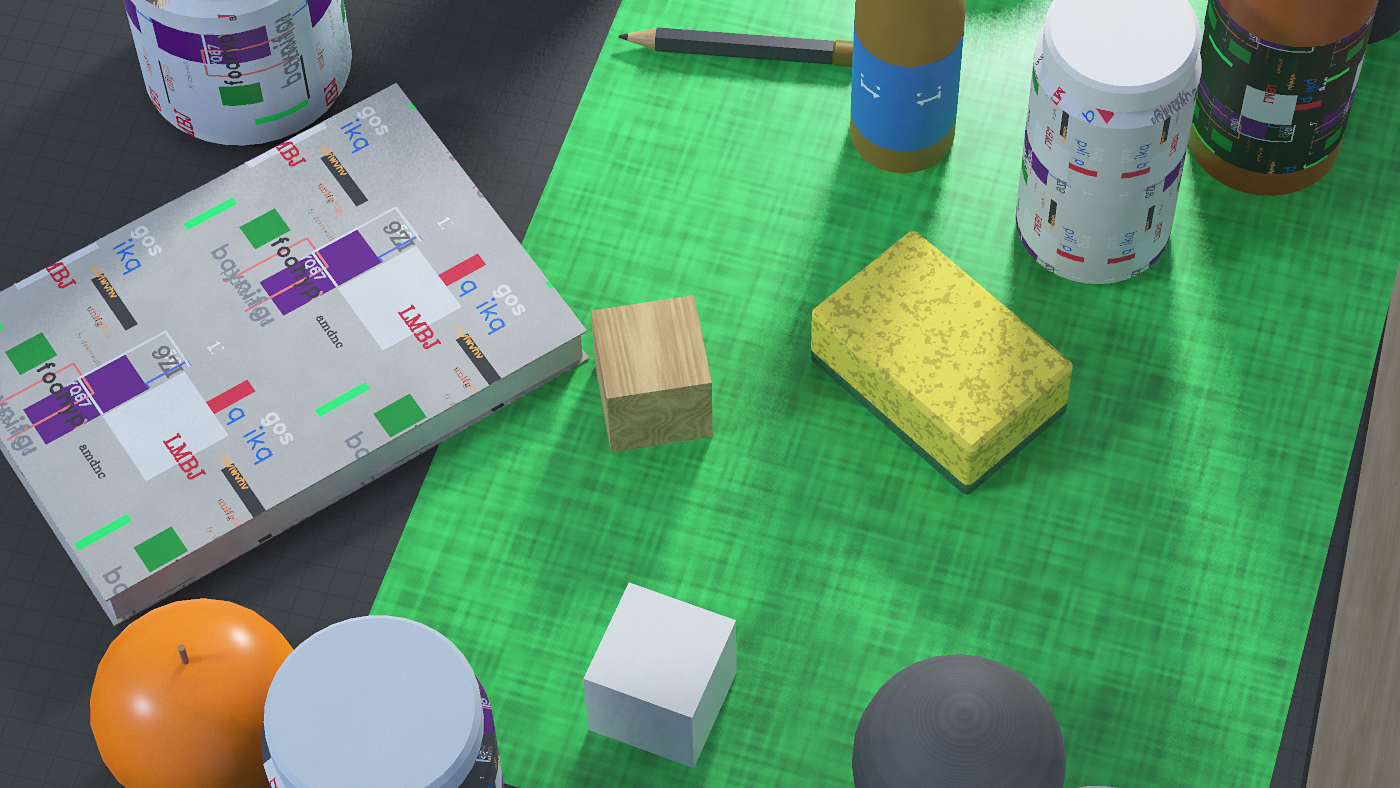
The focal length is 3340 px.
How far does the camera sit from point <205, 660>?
Roughly 1.15 metres from the viewpoint.

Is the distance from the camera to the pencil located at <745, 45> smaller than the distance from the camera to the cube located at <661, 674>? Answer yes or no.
No.

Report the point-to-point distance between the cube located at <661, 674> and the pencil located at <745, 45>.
Approximately 0.30 metres.

